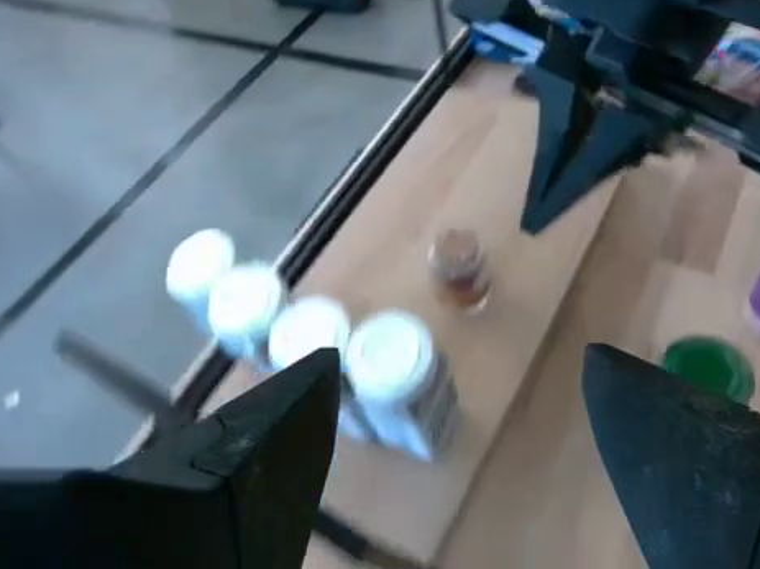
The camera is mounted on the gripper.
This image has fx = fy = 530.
**Question:** Suppose wrapping paper unrolled sideways across the frame reached the green-lidded jar at pixel (705, 361) first and the white-lidded jar at pixel (398, 374) second. Which edge, left or right, did it start at?
**Answer:** right

**Question:** Say someone nudges the green-lidded jar at pixel (705, 361) straight toward the middle of the picture. Would it slide right or left?
**Answer:** left

